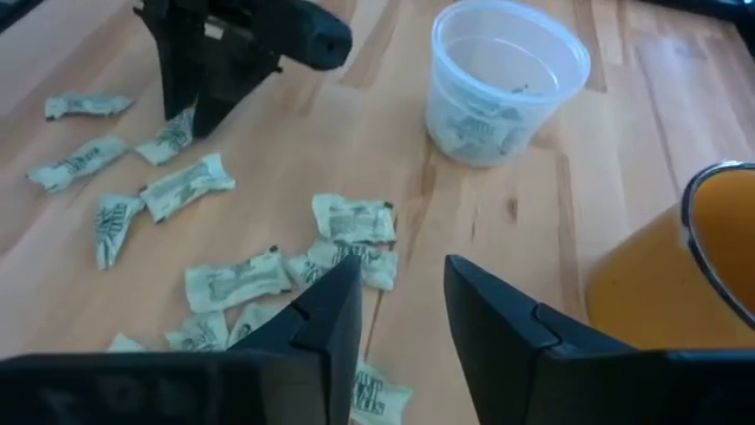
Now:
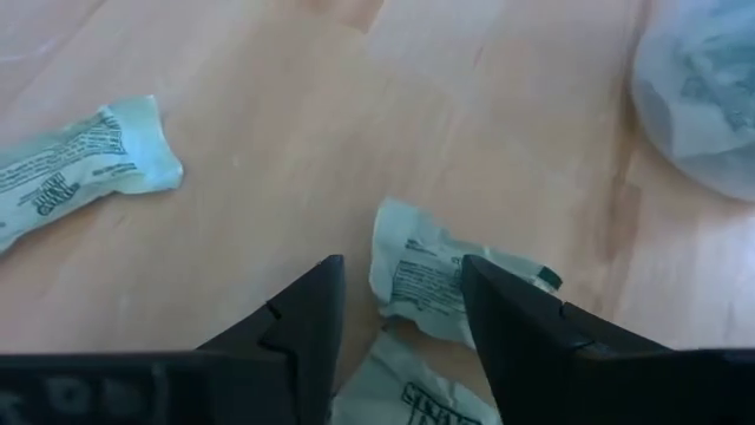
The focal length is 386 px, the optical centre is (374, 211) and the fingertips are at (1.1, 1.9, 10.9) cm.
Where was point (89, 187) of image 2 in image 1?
[200, 188]
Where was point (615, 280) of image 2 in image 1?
[425, 203]
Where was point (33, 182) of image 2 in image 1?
[179, 188]
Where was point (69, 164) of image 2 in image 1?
[192, 180]
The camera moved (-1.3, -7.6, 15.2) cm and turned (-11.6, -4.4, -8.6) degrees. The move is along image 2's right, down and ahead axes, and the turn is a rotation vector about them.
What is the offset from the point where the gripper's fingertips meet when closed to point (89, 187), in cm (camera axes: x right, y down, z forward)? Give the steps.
Match in image 1: (200, 188)
Lens distortion: small
Without the rotation = (200, 188) rotated by (11.6, 4.4, 8.6) degrees = (240, 86)
Parallax in x = 240 − 89 = 151 px
Pixels from centre = 240 − 374 = -134 px
Depth = (focal length × move right − pixels from centre × move ahead) ÷ parallax = (386 × (-1.3) − (-134) × 15.2) ÷ 151 = (-501.8 − (-2036.8)) ÷ 151 = 1535 ÷ 151 = 10.2 cm
Right of the camera ≈ -7.7 cm
Down from the camera ≈ -0.6 cm
From the fingertips = (right, down, depth) − fingertips = (-7.7, -0.6, 10.2) − (1.1, 1.9, 10.9) = (-8.8, -2.5, -0.7) cm
Between the fingers? no
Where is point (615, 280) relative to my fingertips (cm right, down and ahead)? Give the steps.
Match in image 1: (425, 203)
Lens distortion: small
Without the rotation = (425, 203) rotated by (11.6, 4.4, 8.6) degrees = (464, 133)
Parallax in x = 464 − 615 = -151 px
Pixels from centre = 464 − 374 = 90 px
Depth = (focal length × move right − pixels from centre × move ahead) ÷ parallax = (386 × (-1.3) − 90 × 15.2) ÷ (-151) = (-501.8 − 1368) ÷ (-151) = -1869.8 ÷ (-151) = 12.4 cm
Right of the camera = (x − centre x) × depth ÷ focal length = (615 − 374) × 12.4 ÷ 386 = 7.7 cm
Down from the camera = (y − centre y) × depth ÷ focal length = (280 − 211) × 12.4 ÷ 386 = 2.2 cm
From the fingertips = (right, down, depth) − fingertips = (7.7, 2.2, 12.4) − (1.1, 1.9, 10.9) = (6.6, 0.3, 1.5) cm
Between the fingers? no
